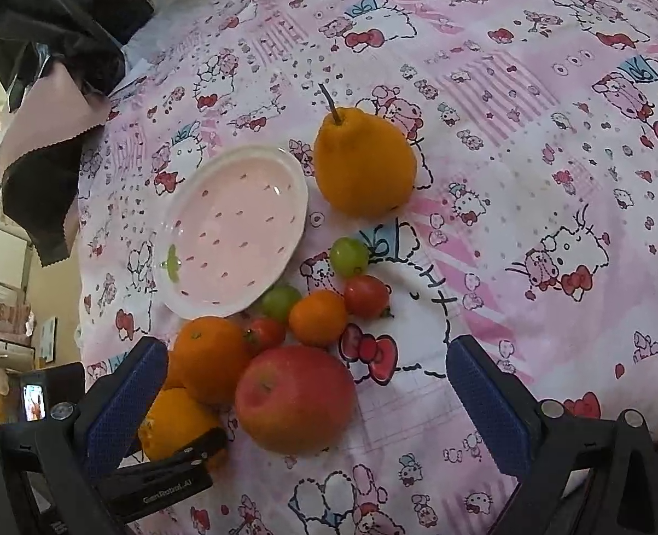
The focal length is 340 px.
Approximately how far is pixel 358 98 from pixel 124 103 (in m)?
0.59

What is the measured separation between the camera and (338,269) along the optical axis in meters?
0.26

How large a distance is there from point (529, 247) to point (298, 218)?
0.642 feet

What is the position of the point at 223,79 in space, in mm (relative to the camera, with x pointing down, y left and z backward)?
(-306, 170, -471)

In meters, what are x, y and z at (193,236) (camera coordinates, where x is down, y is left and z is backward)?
(-0.035, 0.158, -0.372)

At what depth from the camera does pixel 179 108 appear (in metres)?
0.49

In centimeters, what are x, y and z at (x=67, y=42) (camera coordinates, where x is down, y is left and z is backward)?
(-53.0, 62.3, -48.5)

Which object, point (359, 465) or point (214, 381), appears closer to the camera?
point (359, 465)

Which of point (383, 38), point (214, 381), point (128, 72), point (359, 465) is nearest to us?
point (359, 465)

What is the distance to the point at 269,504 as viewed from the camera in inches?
8.77

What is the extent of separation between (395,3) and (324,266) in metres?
0.37

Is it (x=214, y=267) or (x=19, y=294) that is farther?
(x=19, y=294)

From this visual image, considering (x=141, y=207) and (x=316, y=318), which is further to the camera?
(x=141, y=207)

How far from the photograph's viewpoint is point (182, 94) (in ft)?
1.64

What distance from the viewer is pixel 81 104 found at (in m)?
0.51

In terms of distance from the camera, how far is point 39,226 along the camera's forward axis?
484mm

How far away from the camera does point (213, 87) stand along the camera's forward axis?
477 millimetres

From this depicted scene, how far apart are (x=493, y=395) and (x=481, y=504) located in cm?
15.9

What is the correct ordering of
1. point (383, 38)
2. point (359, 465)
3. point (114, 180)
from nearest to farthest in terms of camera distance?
point (359, 465)
point (383, 38)
point (114, 180)

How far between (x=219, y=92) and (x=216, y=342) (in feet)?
1.36

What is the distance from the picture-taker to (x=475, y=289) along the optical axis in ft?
0.74

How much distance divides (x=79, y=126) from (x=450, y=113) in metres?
0.65

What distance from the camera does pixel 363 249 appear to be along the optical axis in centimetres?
25.8
